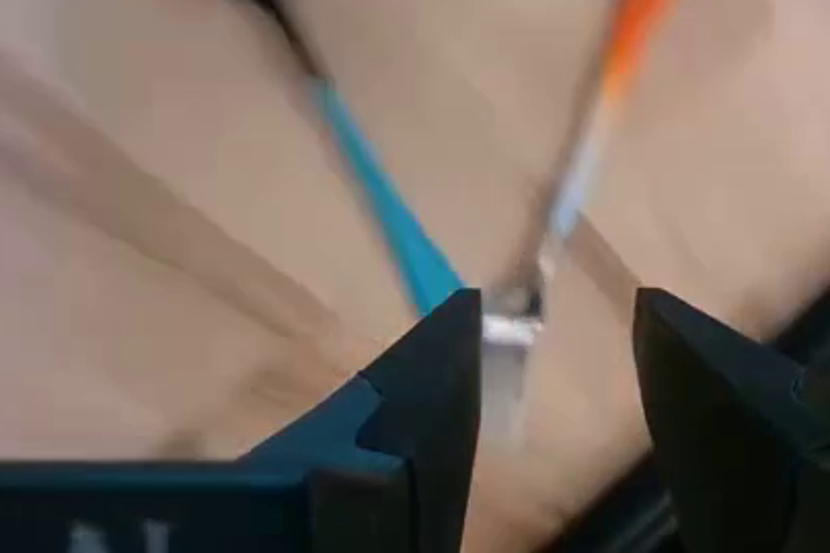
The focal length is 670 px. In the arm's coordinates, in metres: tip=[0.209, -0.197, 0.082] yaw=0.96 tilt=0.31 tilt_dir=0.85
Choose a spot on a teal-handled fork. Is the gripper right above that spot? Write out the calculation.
Teal-handled fork: at (370, 188)
Going straight down, the gripper lands at: (449, 155)
Offset right in the picture ≈ -0.022 m
Offset up in the picture ≈ -0.007 m
Picture right, in the arm's axes = (cos(yaw), sin(yaw)) = (cos(0.96), sin(0.96)) = (0.574, 0.819)
Picture up, in the arm's axes = (-sin(yaw), cos(yaw)) = (-0.819, 0.574)
Move = offset right × picture right + offset up × picture up = -0.022 × (0.574, 0.819) + (-0.007) × (-0.819, 0.574) = (-0.007, -0.022) m
Target = tip + move = (0.209, -0.197) + (-0.007, -0.022) = (0.202, -0.219) m
Length of the move = √((-0.007)² + (-0.022)²) = 0.023 m
Lined up (within 0.02 m)? 0.023 ≥ 0.02, so no
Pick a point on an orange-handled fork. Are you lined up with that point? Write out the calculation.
Orange-handled fork: at (621, 27)
Going straight down, the gripper lands at: (449, 155)
Offset right in the picture ≈ 0.053 m
Offset up in the picture ≈ 0.033 m
Picture right, in the arm's axes = (cos(yaw), sin(yaw)) = (cos(0.96), sin(0.96)) = (0.574, 0.819)
Picture up, in the arm's axes = (-sin(yaw), cos(yaw)) = (-0.819, 0.574)
Move = offset right × picture right + offset up × picture up = 0.053 × (0.574, 0.819) + 0.033 × (-0.819, 0.574) = (0.003, 0.062) m
Target = tip + move = (0.209, -0.197) + (0.003, 0.062) = (0.212, -0.135) m
Length of the move = √(0.003² + 0.062²) = 0.062 m
Lined up (within 0.02 m)? 0.062 ≥ 0.02, so no
